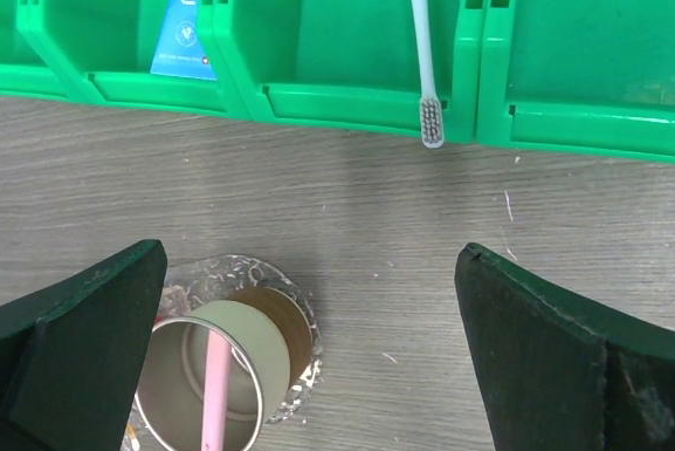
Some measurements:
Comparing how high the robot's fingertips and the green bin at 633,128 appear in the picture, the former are lower.
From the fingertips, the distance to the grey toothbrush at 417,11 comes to 6 inches.
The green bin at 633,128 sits 6 inches from the gripper's fingertips.
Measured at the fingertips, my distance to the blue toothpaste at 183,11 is 7 inches.
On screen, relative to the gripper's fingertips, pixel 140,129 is higher.
